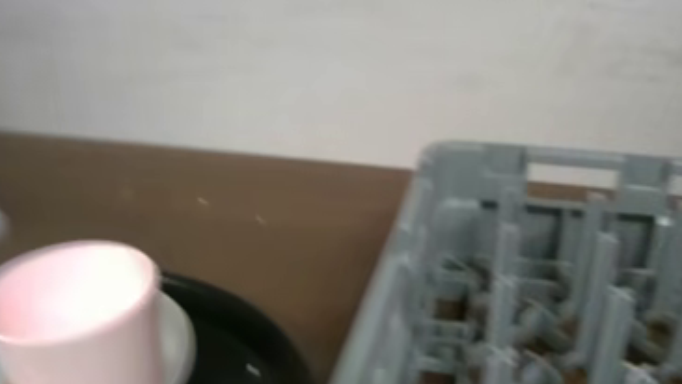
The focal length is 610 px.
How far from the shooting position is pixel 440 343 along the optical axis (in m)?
0.370

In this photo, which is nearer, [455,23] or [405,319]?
[405,319]

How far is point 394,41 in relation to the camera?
61.7cm

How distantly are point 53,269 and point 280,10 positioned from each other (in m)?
0.394

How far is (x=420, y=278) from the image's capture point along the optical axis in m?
0.352

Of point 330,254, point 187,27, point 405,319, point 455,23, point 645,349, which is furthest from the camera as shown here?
point 187,27

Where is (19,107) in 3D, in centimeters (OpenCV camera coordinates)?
(-39.1, -10.3, 78.9)

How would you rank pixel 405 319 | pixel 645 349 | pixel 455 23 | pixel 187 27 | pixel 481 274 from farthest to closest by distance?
pixel 187 27 → pixel 455 23 → pixel 481 274 → pixel 645 349 → pixel 405 319

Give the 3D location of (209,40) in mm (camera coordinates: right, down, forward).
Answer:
(-138, -162, 675)

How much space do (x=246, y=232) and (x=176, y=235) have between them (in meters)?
0.060

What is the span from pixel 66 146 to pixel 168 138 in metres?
0.122

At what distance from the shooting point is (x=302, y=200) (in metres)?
0.603

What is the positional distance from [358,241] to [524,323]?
7.23 inches

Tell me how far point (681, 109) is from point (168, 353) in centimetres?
50.3

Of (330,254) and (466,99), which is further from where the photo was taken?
(466,99)

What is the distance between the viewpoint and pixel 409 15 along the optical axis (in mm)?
601

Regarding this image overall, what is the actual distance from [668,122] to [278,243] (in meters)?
0.392

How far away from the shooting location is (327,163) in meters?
0.689

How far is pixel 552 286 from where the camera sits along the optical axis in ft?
1.373

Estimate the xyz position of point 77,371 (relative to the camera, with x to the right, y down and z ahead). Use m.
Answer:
(-0.121, 0.083, 0.287)

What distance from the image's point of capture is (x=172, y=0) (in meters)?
0.670

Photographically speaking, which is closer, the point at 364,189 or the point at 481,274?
the point at 481,274

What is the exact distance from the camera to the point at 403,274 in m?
0.298
